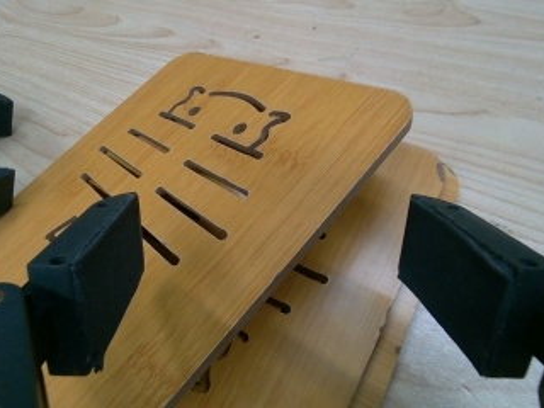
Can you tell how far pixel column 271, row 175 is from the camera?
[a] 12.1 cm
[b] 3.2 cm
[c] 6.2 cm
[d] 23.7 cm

a

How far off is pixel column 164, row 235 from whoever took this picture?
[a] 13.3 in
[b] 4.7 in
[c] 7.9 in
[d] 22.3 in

b

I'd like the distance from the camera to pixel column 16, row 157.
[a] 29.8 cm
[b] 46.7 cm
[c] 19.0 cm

c

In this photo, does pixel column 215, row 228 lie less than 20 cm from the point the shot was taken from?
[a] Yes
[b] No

a

